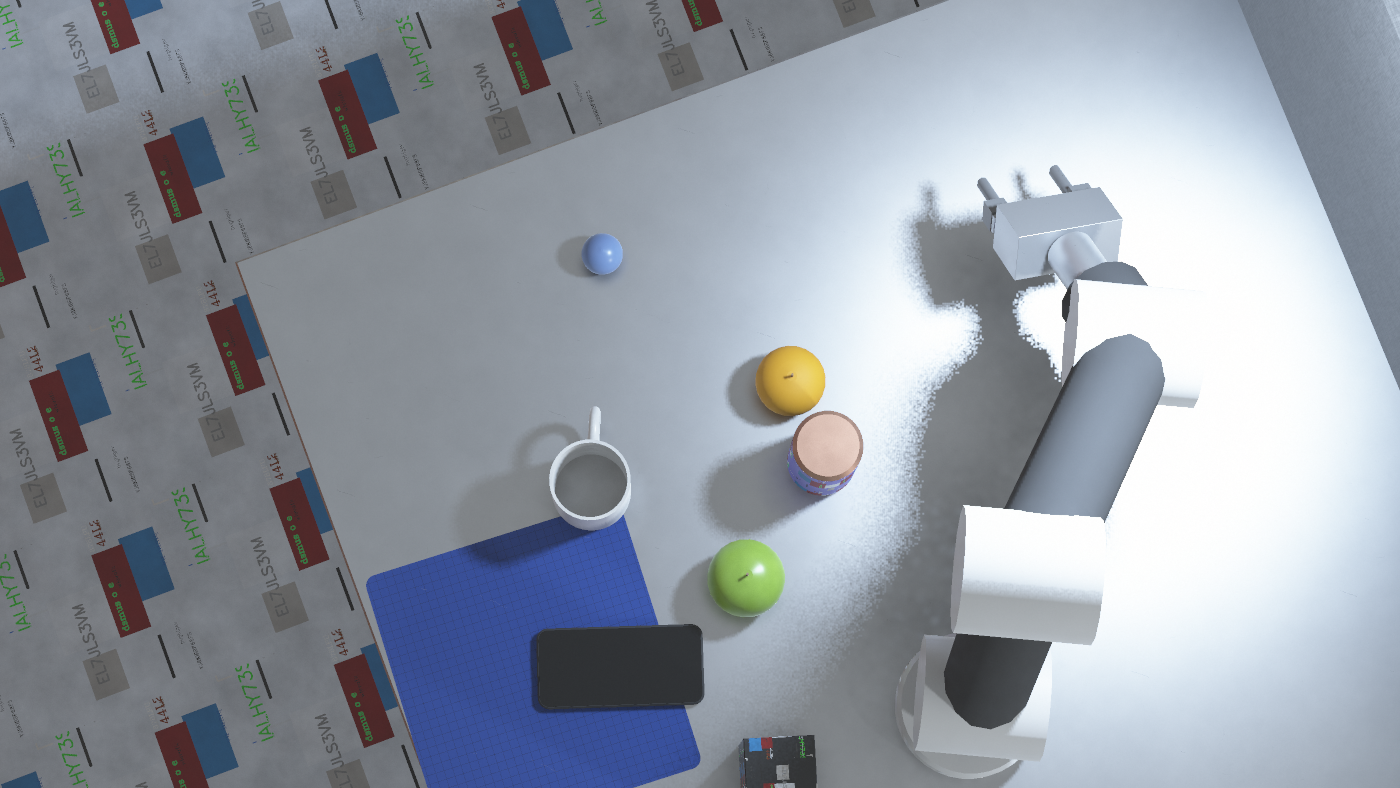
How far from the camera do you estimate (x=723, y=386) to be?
10.435ft

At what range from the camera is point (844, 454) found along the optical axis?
10.005ft

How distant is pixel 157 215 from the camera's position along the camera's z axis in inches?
157.11

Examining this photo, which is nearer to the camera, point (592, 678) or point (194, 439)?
point (592, 678)

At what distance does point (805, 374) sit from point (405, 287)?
39.9 cm

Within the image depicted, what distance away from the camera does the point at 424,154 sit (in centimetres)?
400.7

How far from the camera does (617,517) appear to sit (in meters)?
3.135

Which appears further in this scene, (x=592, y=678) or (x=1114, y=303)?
(x=592, y=678)

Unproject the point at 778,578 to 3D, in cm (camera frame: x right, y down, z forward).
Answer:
(7.4, 17.3, 309.9)

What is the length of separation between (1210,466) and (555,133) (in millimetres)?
1137

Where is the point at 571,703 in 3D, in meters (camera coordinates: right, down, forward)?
(-0.122, 0.293, 3.125)

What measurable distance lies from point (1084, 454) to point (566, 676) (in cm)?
62.2

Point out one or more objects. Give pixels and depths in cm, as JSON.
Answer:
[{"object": "can", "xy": [825, 452], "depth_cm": 305.0}, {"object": "ball", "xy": [602, 253], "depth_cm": 315.7}]

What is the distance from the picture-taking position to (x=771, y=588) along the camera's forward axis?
3.094 m

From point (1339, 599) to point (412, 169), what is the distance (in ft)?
4.466

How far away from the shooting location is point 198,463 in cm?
394.7

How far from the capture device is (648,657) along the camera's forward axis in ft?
10.279
